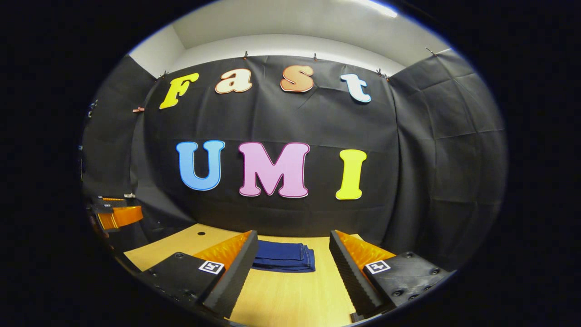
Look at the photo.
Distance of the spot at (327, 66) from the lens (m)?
~0.796 meters
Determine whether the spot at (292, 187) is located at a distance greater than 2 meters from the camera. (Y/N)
N
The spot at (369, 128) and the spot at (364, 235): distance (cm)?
~77.6 centimeters
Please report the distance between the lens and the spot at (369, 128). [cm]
~78.1 centimeters
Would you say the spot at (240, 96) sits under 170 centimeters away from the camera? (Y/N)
Y
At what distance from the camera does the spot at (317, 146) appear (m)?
~0.756 meters
